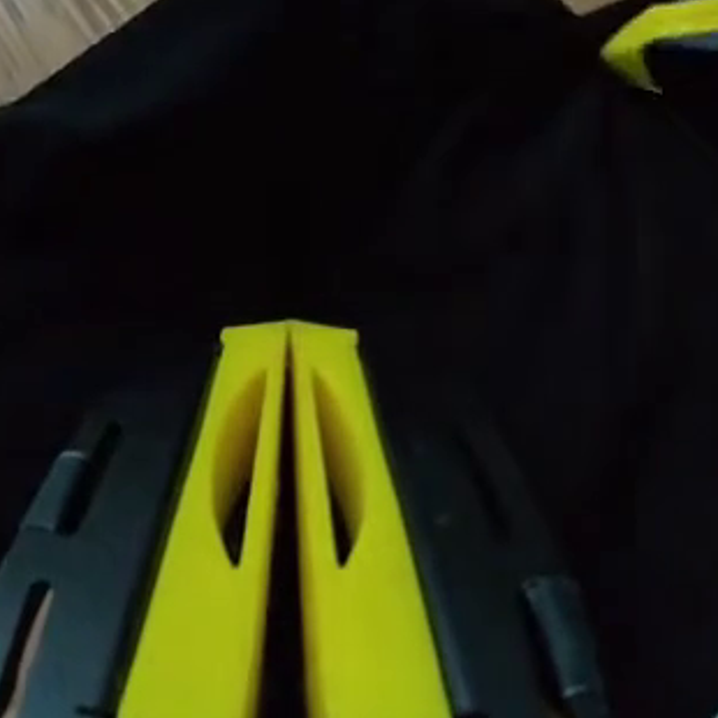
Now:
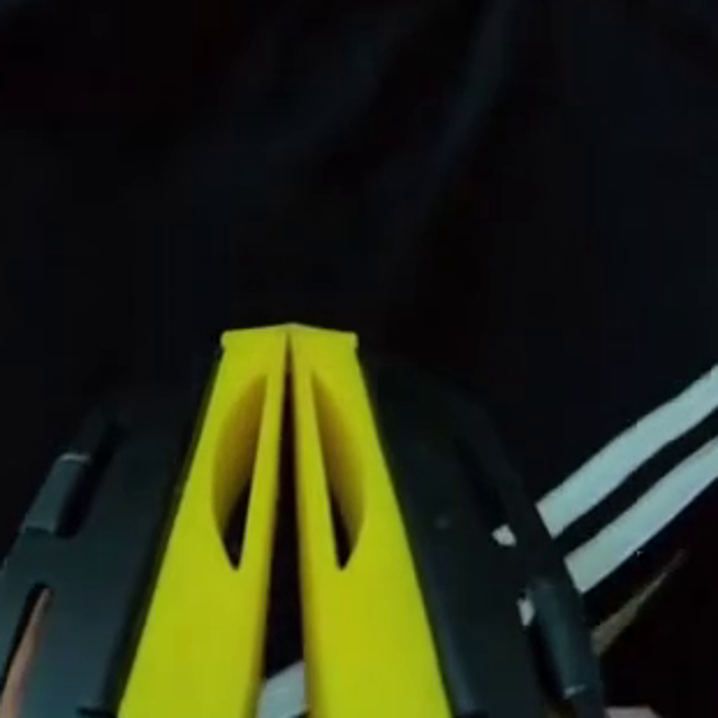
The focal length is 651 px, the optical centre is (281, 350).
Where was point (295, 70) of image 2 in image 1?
[452, 202]
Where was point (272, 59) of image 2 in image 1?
[426, 187]
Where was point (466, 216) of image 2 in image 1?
[640, 376]
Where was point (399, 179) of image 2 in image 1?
[572, 336]
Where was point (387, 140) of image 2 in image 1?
[556, 287]
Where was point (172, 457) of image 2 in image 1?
on the gripper
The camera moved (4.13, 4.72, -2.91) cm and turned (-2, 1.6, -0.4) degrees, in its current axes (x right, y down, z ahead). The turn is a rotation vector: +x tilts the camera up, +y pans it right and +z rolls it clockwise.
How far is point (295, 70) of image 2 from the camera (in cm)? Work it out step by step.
Same point in image 1: (452, 202)
Lens distortion: too large to triangulate
Depth ≈ 21.6 cm
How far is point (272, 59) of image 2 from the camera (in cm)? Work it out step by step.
Same point in image 1: (426, 187)
Lens distortion: too large to triangulate
Depth ≈ 21.5 cm
